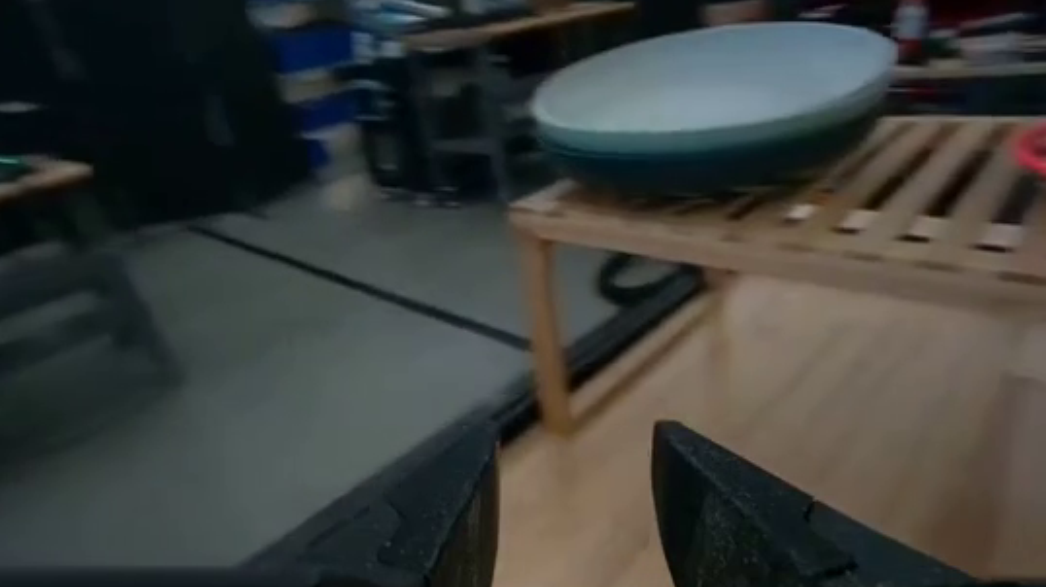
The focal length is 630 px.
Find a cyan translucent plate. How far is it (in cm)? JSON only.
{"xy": [700, 90], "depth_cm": 34.1}
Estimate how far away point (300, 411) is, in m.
2.205
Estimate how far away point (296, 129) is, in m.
5.153
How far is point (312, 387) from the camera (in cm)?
233.6
